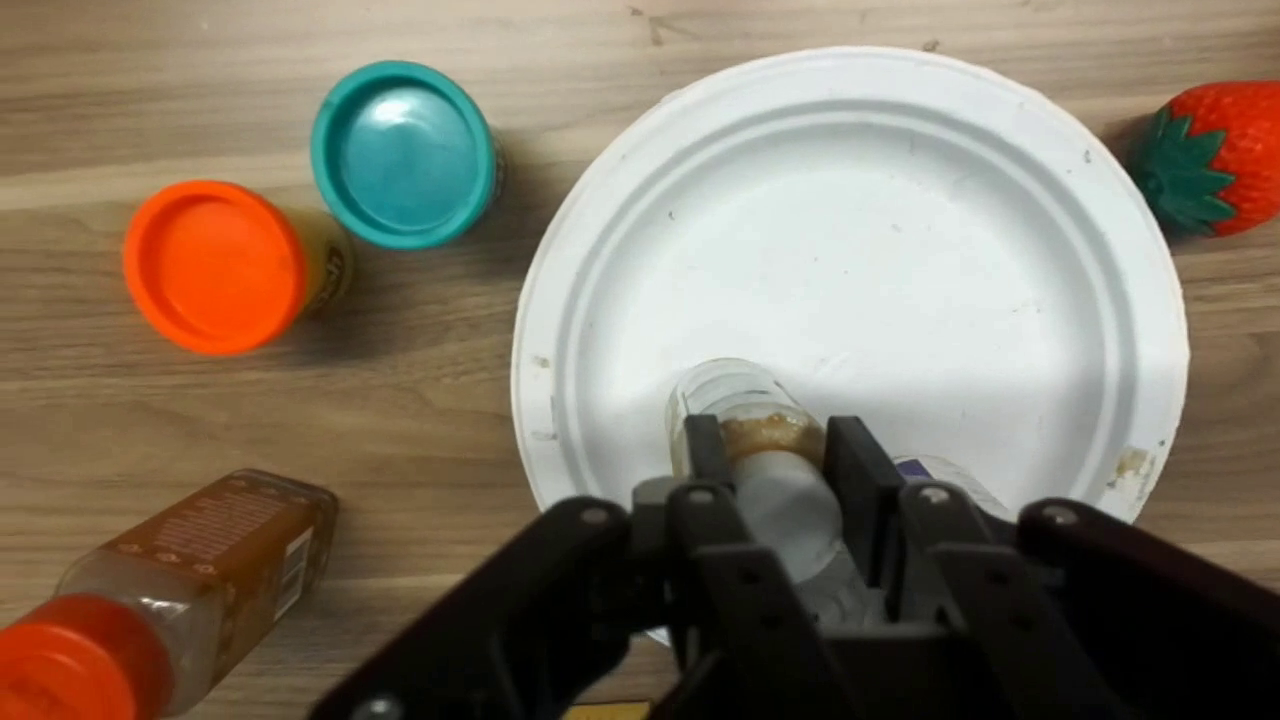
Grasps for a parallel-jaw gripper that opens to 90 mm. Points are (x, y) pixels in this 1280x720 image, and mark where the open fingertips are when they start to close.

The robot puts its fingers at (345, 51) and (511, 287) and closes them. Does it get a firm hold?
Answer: Yes

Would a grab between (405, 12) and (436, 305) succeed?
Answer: Yes

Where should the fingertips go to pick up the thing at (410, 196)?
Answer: [[421, 278], [453, 43]]

